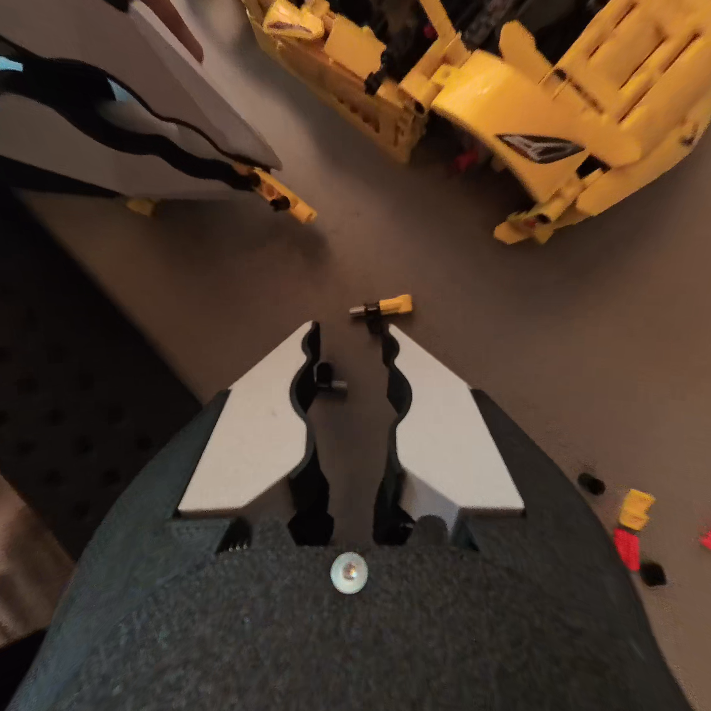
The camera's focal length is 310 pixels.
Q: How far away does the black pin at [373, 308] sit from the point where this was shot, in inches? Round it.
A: 6
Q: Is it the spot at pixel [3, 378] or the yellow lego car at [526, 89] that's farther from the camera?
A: spot at pixel [3, 378]
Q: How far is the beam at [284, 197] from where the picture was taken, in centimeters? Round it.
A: 14
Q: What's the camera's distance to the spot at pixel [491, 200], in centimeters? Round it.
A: 16
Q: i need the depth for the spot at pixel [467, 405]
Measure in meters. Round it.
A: 0.09
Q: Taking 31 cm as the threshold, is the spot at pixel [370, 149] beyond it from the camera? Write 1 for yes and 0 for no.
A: 0
